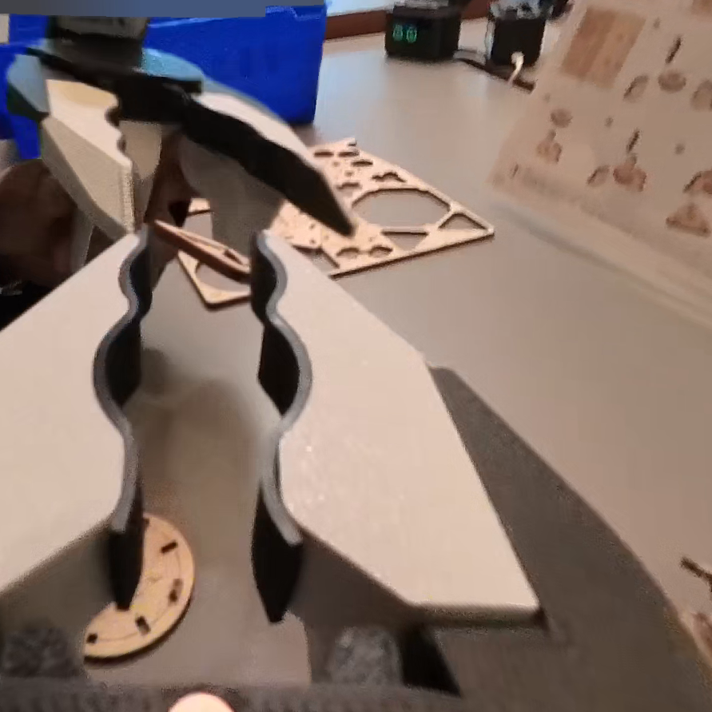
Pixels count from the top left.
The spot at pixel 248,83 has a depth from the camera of 0.522 m.
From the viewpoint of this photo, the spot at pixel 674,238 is 0.369 m away.
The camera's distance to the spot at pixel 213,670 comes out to 0.199 m.
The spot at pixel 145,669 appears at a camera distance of 0.196 m.
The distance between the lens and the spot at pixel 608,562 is 0.078 m.
